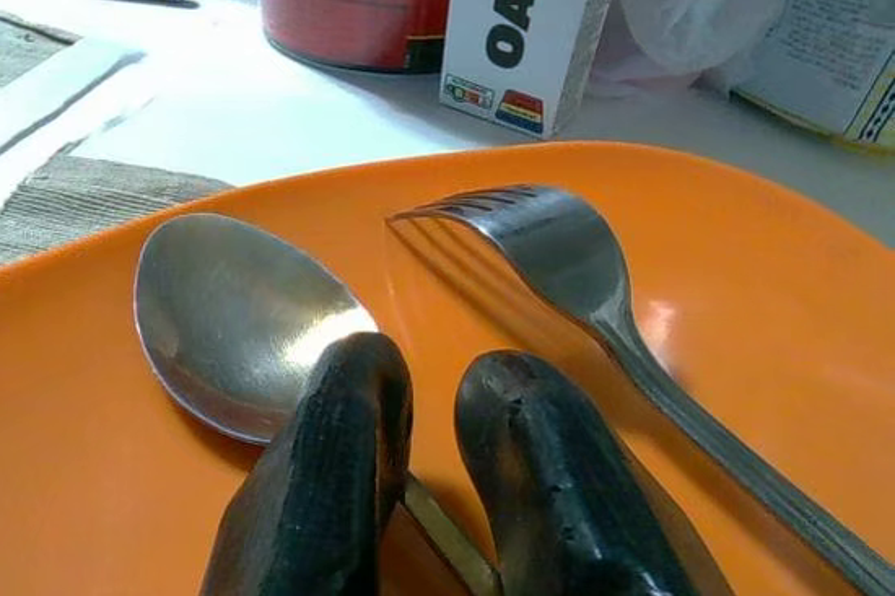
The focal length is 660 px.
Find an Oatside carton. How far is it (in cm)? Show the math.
Pixel: (528, 2)
Endpoints: (447, 18), (597, 43)
Size in the image = sqrt((597 - 447)**2 + (43 - 18)**2) = 152 px
Real size ~ 4.9 cm
Distance from the camera = focal length * real size / size in the image = 660 * 4.9 / 152 = 21.3 cm
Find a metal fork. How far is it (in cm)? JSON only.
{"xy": [557, 241], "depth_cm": 13.8}
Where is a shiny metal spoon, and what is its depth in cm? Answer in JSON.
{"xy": [238, 311], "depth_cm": 12.9}
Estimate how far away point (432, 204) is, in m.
0.149
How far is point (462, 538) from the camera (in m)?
0.095
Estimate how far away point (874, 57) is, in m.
0.218
